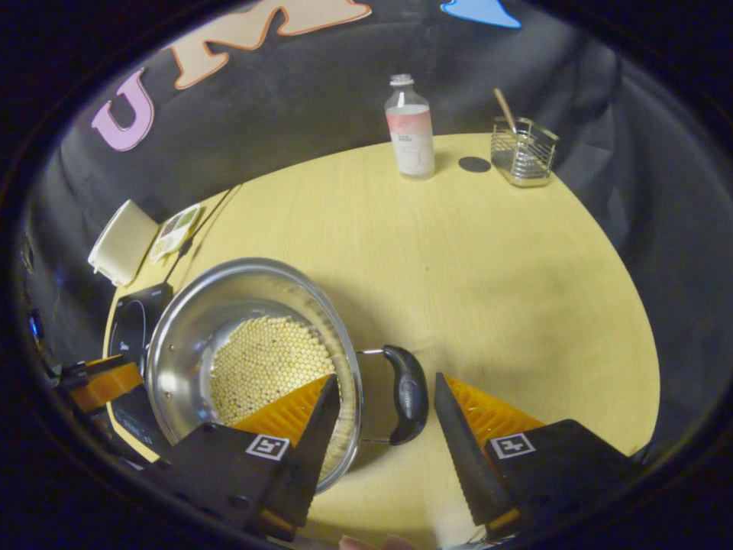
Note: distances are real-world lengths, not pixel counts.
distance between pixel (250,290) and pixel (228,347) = 10.5 centimetres
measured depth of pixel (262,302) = 26.9 centimetres
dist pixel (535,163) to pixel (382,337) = 35.4 centimetres
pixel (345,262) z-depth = 30.7 centimetres
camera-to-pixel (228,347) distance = 27.5 centimetres
